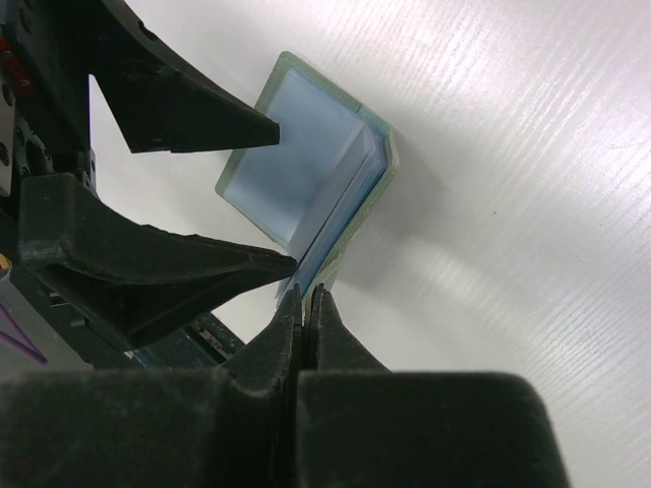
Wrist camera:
(1) The point at x=488, y=94 is how far from the camera? Use a full sentence.
Solution: From the lens, the point at x=488, y=94 is about 7.7 inches away.
(2) What's the z-distance of the point at x=23, y=157 from the camera? Use a full sentence.
Solution: The point at x=23, y=157 lies at roughly 5.0 inches from the camera.
(3) between the point at x=174, y=247 and the point at x=627, y=236 which is further from camera
Use a full sentence.
Solution: Of the point at x=174, y=247 and the point at x=627, y=236, the more distant from the viewpoint is the point at x=627, y=236.
(4) Where along the depth axis is the point at x=533, y=179, counting from the camera? Use a full sentence.
Solution: From the lens, the point at x=533, y=179 is about 7.6 inches away.
(5) Along the viewing direction, how far away is the point at x=578, y=252? Use a full sentence.
Solution: The estimated depth of the point at x=578, y=252 from the camera is 7.6 inches.
(6) camera to the point at x=170, y=211 distance pls
Use a full sentence.
Solution: Measured from the camera, the point at x=170, y=211 is 11.9 inches away.
(7) Distance, the point at x=23, y=157 to the point at x=578, y=252? Use a full sentence.
Solution: The point at x=23, y=157 and the point at x=578, y=252 sit about 9.1 inches from each other.
